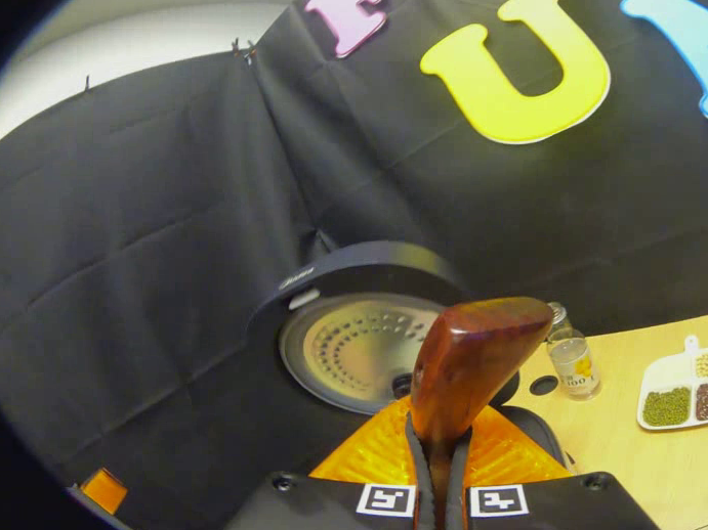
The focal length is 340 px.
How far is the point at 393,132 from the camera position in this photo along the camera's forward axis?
647 millimetres

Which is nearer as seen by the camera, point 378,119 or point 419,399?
point 419,399

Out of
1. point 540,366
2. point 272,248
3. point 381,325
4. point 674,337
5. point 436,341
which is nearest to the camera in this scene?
point 436,341

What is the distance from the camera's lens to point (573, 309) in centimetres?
54.4

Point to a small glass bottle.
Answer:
(573, 362)

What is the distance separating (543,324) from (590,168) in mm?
522

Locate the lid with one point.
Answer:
(356, 346)

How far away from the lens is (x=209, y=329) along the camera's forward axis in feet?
2.926

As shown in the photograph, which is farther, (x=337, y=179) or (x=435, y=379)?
(x=337, y=179)

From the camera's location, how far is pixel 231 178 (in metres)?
0.943

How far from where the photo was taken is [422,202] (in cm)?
67.3

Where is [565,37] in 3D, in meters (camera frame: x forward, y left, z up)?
(0.332, -0.313, 0.440)

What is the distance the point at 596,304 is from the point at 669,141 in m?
0.381

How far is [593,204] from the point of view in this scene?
439mm

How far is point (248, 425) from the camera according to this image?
2.754 ft

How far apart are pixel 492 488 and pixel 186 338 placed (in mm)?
976

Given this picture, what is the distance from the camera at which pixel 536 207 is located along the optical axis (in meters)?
0.515

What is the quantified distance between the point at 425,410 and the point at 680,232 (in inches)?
22.67

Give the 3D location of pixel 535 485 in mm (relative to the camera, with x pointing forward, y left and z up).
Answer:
(56, -40, -65)
